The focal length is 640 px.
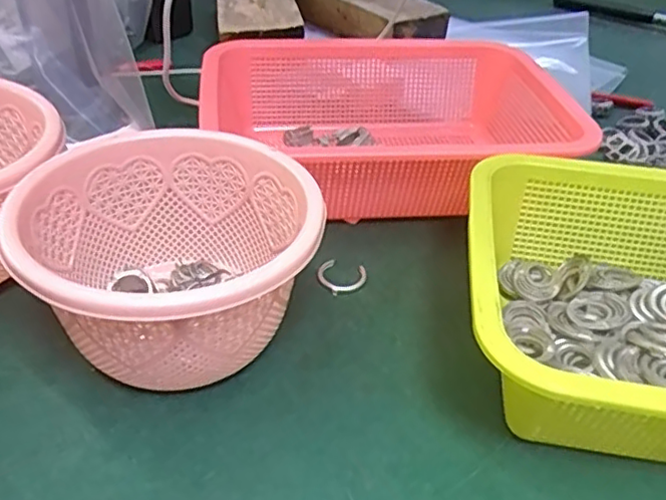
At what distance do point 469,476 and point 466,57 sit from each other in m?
0.382

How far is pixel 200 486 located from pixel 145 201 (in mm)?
173

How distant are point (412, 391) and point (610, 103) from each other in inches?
16.34

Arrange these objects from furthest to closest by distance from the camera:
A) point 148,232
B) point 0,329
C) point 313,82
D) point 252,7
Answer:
point 252,7 → point 313,82 → point 148,232 → point 0,329

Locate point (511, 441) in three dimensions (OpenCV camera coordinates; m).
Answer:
(0.088, 0.095, 0.318)

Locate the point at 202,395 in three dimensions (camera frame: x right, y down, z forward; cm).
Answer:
(-6.8, 7.5, 33.1)

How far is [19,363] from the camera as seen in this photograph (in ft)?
1.107

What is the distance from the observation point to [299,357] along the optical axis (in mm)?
357

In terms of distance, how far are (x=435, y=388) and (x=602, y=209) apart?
0.165 m

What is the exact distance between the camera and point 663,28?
2.668ft

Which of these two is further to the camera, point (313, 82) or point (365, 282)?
point (313, 82)

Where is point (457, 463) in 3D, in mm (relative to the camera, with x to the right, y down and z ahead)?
(60, 102, 308)

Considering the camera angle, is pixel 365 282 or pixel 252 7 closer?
pixel 365 282

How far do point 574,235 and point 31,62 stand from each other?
1.589ft

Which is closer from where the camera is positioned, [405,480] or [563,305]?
[405,480]

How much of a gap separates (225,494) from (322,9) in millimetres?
595

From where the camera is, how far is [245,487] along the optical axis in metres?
0.291

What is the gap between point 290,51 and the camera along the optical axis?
521 mm

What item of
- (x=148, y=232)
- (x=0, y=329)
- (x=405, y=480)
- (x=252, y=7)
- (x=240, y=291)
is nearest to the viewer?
(x=240, y=291)

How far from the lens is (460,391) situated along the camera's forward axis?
13.44 inches

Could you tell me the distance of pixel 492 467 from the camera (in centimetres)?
30.7

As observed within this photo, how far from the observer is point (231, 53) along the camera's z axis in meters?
0.502

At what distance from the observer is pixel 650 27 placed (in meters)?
0.813
